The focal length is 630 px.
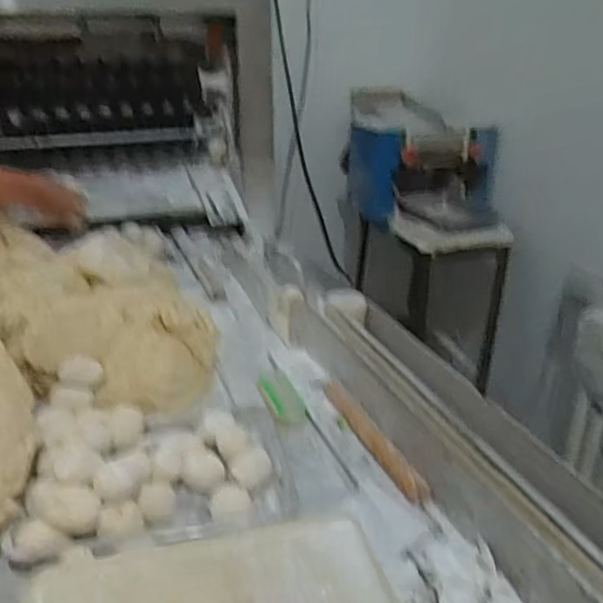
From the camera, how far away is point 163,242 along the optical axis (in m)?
1.70

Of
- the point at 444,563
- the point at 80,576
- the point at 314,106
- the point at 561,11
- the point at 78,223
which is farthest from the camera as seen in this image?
the point at 314,106

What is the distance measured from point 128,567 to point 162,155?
1.48 m

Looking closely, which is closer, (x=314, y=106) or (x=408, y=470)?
(x=408, y=470)

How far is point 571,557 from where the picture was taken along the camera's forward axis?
0.66 meters

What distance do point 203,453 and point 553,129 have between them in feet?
4.64

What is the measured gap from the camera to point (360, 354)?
1046 mm

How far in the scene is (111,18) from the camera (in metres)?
1.70

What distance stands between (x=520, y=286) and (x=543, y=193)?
0.963 ft

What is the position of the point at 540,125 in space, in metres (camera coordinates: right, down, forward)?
(0.689, -0.507, 1.805)

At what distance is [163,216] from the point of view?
182.6 cm

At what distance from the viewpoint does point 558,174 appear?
1.78 metres

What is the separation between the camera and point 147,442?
0.89 m

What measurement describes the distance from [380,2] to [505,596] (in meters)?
1.89

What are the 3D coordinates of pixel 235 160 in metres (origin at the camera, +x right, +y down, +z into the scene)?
(-0.194, -0.416, 1.845)

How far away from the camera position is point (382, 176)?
2.00 metres

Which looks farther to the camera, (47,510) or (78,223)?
(78,223)

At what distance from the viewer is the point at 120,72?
175.8 centimetres

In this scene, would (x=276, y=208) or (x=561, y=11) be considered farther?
(x=276, y=208)

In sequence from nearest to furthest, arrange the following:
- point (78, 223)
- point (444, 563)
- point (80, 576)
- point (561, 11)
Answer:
point (80, 576)
point (444, 563)
point (78, 223)
point (561, 11)

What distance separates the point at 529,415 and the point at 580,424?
28.3 cm

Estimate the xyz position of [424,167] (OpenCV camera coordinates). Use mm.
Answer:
(422, -461, 2153)

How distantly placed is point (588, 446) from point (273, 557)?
130.2 cm
